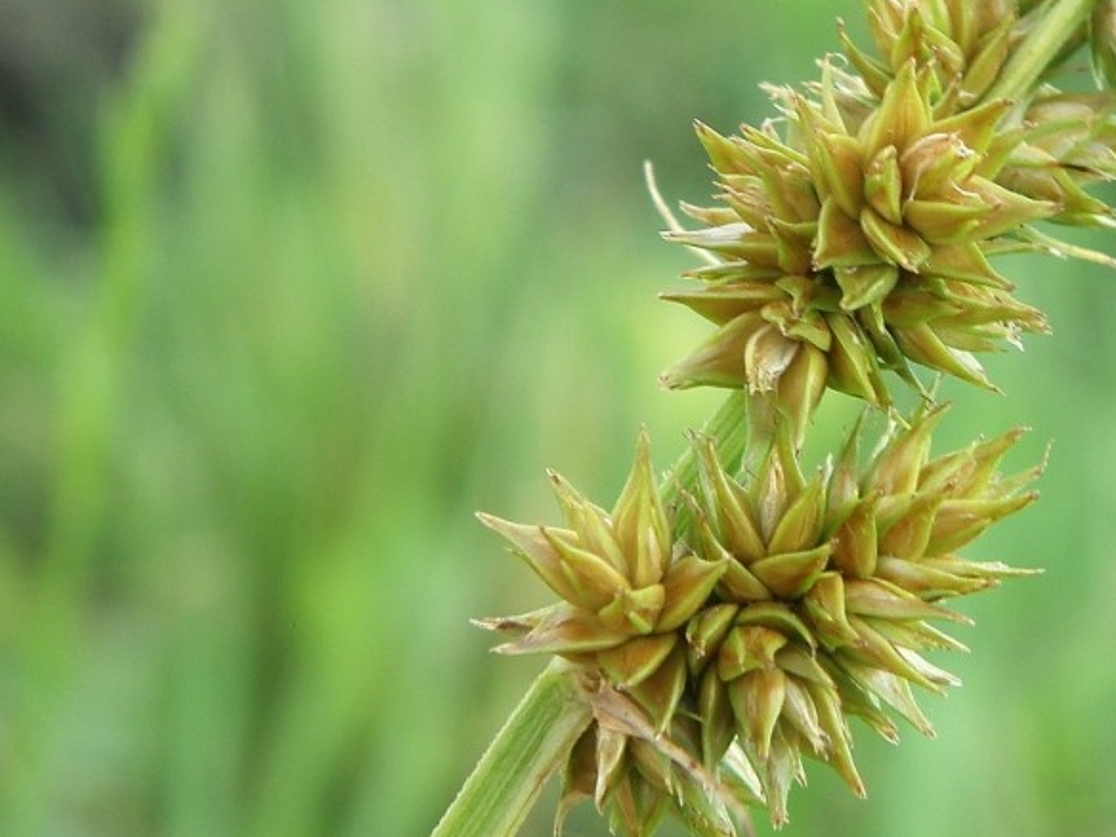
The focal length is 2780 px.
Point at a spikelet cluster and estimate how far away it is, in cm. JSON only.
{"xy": [759, 618], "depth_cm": 9.4}
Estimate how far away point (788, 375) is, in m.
0.093
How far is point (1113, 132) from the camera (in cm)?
10.0
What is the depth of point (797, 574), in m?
0.094
